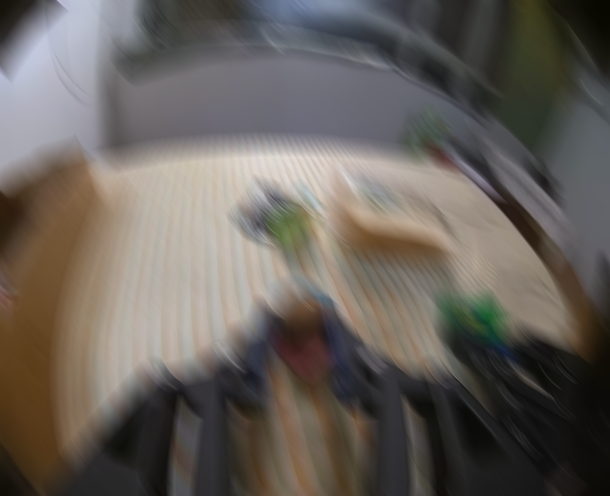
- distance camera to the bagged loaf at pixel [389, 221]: 170 mm
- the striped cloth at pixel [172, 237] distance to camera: 160 mm
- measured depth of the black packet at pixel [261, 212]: 185 mm
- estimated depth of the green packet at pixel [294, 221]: 171 mm
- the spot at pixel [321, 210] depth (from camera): 211 mm
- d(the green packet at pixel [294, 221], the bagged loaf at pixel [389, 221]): 73 mm
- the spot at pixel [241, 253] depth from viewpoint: 163 mm
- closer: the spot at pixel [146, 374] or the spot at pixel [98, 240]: the spot at pixel [146, 374]
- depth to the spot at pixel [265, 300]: 142 mm
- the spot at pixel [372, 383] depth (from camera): 70 mm
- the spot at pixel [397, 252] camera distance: 175 mm
